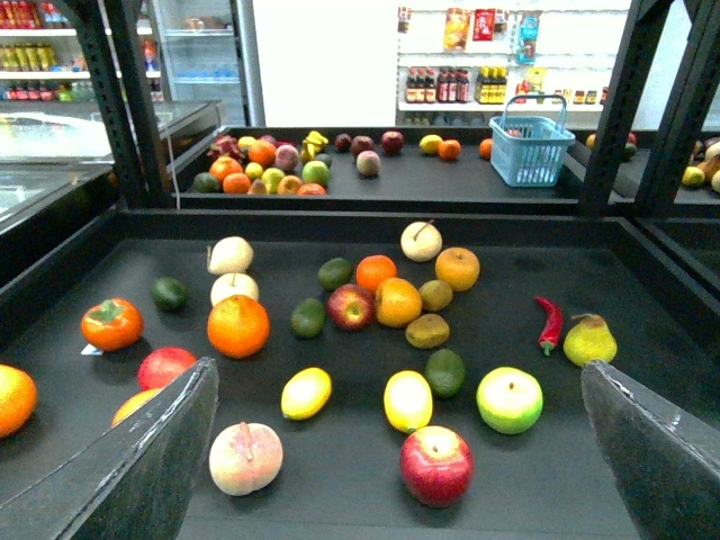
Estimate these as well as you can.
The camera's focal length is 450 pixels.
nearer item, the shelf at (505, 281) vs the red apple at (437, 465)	the red apple
